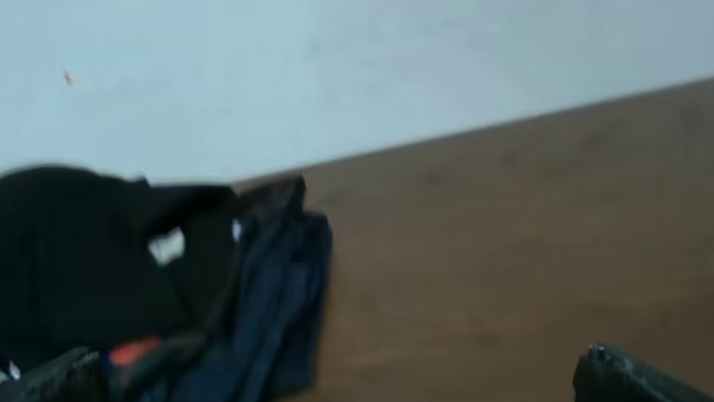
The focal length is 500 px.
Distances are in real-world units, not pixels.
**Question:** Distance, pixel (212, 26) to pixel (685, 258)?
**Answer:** 50.6 cm

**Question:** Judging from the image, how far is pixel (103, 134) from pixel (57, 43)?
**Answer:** 10.8 cm

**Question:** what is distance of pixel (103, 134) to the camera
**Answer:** 57.6 cm

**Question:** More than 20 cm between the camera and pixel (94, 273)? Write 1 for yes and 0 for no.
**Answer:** 1

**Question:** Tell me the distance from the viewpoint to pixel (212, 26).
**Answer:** 54.7 cm

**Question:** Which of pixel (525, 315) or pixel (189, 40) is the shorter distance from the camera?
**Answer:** pixel (525, 315)

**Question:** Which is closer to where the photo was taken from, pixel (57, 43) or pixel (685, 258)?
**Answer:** pixel (685, 258)

